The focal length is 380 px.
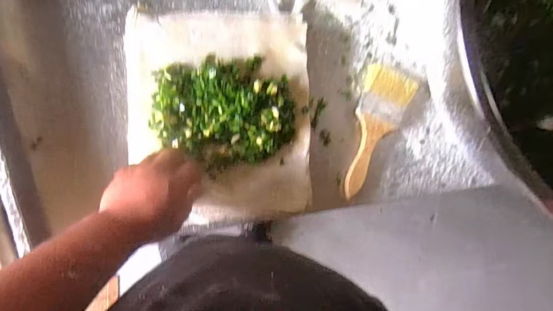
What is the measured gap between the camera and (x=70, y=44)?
497 millimetres

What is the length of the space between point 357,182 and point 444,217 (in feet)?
3.571

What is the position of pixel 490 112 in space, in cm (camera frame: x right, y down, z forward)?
(23.4, -4.6, 46.2)

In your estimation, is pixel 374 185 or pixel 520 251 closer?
pixel 374 185

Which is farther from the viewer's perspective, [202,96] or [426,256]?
[426,256]

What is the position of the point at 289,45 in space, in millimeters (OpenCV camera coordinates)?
(15, -150, 540)

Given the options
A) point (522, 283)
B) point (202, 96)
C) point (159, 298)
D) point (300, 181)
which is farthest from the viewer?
point (522, 283)

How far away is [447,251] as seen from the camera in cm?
151.2

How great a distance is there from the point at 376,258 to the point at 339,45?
111.0cm

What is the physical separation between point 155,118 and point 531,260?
1.442 m

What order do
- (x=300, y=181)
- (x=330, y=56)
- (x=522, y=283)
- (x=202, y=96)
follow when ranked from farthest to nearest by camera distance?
(x=522, y=283) → (x=330, y=56) → (x=300, y=181) → (x=202, y=96)

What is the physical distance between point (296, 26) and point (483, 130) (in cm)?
26.7

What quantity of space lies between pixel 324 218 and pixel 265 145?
0.997 metres

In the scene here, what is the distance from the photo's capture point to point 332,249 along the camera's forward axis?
4.817 ft

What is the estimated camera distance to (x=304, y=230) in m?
1.449

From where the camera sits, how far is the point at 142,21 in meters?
0.487

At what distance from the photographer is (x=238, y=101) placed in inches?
19.37

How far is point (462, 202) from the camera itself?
4.916 feet

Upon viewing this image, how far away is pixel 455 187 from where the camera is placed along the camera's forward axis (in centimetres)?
63.2

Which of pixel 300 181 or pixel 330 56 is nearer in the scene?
pixel 300 181

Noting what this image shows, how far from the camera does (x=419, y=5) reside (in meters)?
0.636

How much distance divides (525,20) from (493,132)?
0.214 m

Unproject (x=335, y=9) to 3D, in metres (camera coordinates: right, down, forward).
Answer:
(0.085, -0.216, 0.600)
